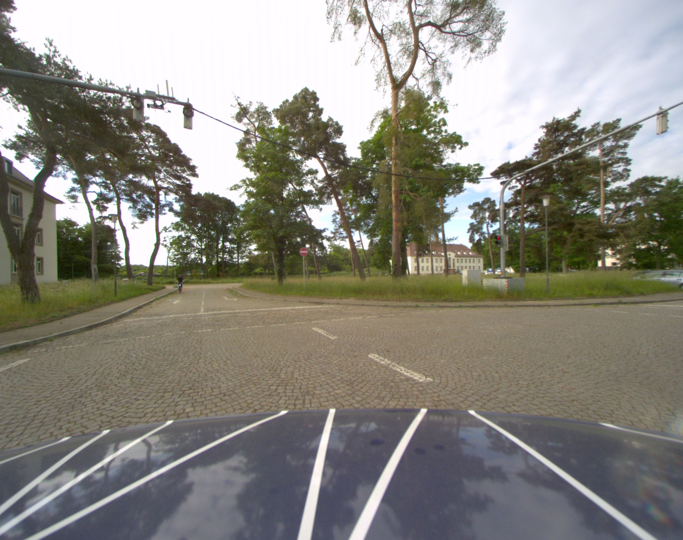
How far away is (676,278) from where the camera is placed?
18.7m

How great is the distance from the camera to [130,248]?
117ft

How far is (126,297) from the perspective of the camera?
17711mm

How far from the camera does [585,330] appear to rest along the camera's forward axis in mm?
7749

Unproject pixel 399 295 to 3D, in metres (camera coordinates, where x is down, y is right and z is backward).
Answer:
(1.44, 3.26, -15.52)

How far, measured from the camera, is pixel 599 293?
49.8 feet

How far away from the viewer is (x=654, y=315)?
10.1 meters

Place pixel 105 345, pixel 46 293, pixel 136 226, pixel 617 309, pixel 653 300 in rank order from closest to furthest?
pixel 105 345, pixel 617 309, pixel 46 293, pixel 653 300, pixel 136 226

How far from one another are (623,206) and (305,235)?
2640 inches

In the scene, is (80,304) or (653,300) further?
(653,300)

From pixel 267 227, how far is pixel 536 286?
19.2 metres

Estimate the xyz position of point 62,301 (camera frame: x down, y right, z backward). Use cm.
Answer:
(137, -1213, -1134)

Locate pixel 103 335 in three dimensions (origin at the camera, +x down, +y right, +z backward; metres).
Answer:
(2.02, -7.37, -8.10)

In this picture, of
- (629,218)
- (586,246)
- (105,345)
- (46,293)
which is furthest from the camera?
(629,218)

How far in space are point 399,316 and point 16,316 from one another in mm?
14346

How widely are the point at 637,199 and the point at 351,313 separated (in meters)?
74.8

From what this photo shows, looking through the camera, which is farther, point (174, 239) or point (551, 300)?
point (174, 239)

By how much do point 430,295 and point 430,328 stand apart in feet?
22.2

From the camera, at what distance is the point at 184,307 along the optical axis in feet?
46.3

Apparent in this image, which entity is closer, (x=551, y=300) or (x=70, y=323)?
(x=70, y=323)

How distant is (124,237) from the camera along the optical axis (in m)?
35.2

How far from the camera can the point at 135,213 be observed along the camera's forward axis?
3413 centimetres

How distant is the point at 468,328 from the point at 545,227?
23992 mm
